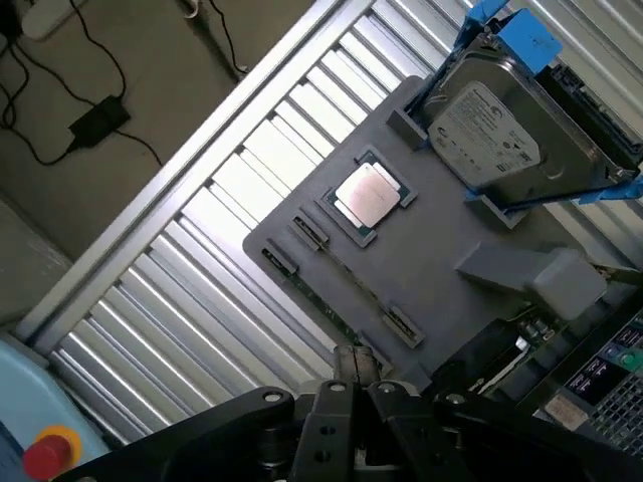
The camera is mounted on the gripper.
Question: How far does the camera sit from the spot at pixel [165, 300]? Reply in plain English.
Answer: The depth at the spot at pixel [165, 300] is 350 millimetres.

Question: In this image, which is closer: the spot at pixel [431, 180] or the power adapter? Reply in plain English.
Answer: Out of the spot at pixel [431, 180] and the power adapter, closest to the camera is the spot at pixel [431, 180].

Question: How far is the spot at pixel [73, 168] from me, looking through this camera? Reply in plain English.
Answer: Relative to the camera, the spot at pixel [73, 168] sits at a depth of 1199 millimetres.

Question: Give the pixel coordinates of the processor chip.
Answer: [368, 194]

